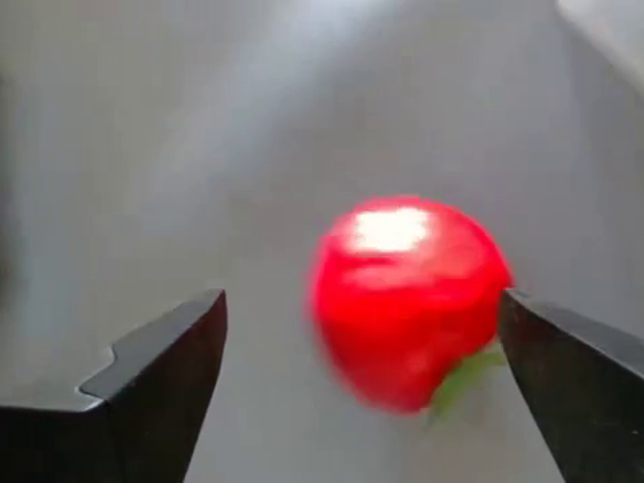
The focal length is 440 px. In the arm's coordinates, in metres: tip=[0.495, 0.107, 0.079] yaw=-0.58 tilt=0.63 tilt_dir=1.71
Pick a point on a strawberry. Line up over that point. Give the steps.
Strawberry: pixel (404, 315)
Where the gripper would land: (397, 311)
Offset right in the picture ≈ 0.001 m
Offset up in the picture ≈ -0.002 m
Picture right, in the arm's axes = (cos(yaw), sin(yaw)) = (cos(-0.58), sin(-0.58)) = (0.836, -0.548)
Picture up, in the arm's axes = (-sin(yaw), cos(yaw)) = (0.548, 0.836)
Move = offset right × picture right + offset up × picture up = 0.001 × (0.836, -0.548) + (-0.002) × (0.548, 0.836) = (0.000, -0.002) m
New position = tip + move = (0.495, 0.107) + (0.000, -0.002) = (0.495, 0.105) m
Length of the move = √(0.000² + (-0.002)²) = 0.002 m
Lined up already (within 0.02 m)? 0.002 < 0.02, so yes
